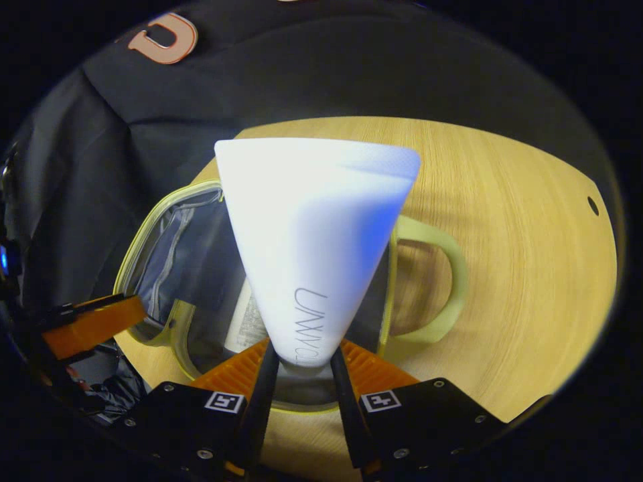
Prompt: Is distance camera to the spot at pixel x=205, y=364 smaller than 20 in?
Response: yes

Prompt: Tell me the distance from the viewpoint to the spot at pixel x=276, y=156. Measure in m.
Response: 0.046 m

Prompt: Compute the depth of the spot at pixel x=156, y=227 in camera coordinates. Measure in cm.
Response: 31.7 cm

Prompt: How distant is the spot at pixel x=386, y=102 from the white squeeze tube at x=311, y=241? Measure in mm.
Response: 456 mm

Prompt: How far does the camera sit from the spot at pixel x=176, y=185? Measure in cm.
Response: 68.0 cm

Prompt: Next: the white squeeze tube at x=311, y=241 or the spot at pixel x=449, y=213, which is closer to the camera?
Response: the white squeeze tube at x=311, y=241

